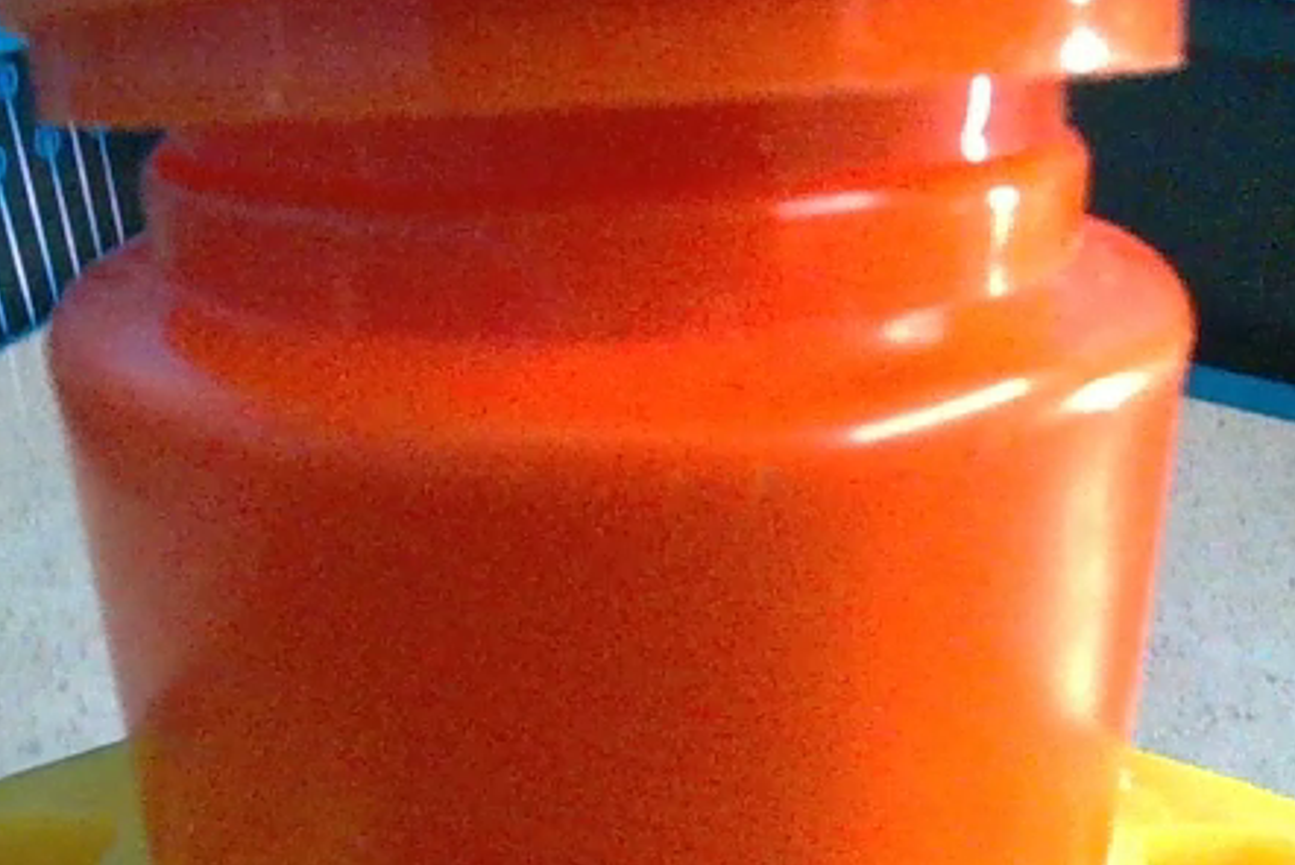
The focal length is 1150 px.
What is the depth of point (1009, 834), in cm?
5.1
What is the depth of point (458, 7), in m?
0.040
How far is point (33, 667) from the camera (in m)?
0.409
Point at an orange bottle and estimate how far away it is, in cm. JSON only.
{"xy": [619, 391], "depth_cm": 4.3}
